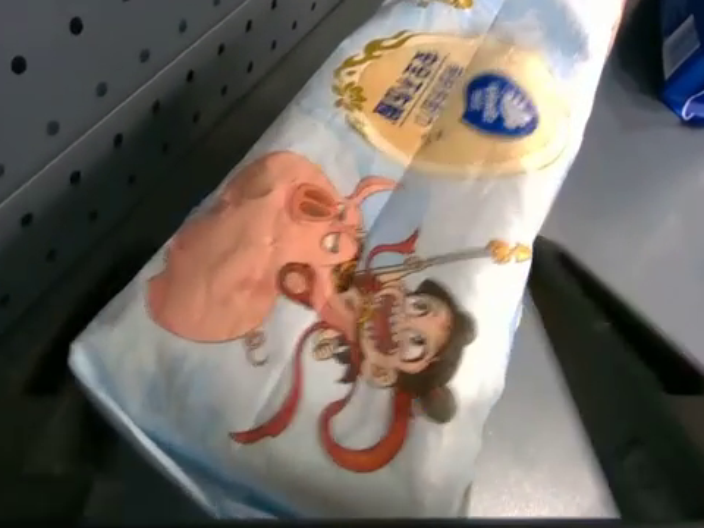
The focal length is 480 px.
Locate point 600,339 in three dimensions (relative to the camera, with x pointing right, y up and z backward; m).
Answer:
(0.049, -0.015, -0.101)

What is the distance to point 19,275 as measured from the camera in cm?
17.8

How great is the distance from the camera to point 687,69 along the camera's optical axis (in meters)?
0.294

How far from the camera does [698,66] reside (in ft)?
0.950

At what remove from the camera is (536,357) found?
19.8 centimetres

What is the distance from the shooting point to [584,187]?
0.845ft

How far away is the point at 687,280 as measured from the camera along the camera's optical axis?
0.226m

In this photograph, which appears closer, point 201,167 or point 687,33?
point 201,167

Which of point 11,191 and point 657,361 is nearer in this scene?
point 657,361

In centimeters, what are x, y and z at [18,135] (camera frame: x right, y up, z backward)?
(-11.7, 4.5, -15.9)

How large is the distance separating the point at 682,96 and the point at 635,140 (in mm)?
49

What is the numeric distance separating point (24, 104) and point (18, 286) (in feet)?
0.231

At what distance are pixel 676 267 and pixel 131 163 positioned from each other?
9.85 inches

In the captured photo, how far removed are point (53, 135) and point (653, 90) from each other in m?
0.329

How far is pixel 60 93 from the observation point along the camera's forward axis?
0.167 m

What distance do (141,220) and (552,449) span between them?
0.646ft

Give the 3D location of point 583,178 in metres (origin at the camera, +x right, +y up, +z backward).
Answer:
(0.118, 0.044, -0.261)

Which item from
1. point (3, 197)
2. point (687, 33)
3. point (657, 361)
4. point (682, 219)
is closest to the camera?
point (657, 361)

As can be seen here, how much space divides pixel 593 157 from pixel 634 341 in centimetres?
20.2

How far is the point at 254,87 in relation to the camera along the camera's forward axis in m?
0.281

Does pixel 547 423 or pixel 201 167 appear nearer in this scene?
pixel 547 423

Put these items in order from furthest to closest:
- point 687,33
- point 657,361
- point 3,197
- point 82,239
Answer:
point 687,33 > point 82,239 > point 3,197 > point 657,361

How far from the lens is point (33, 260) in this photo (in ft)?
0.595
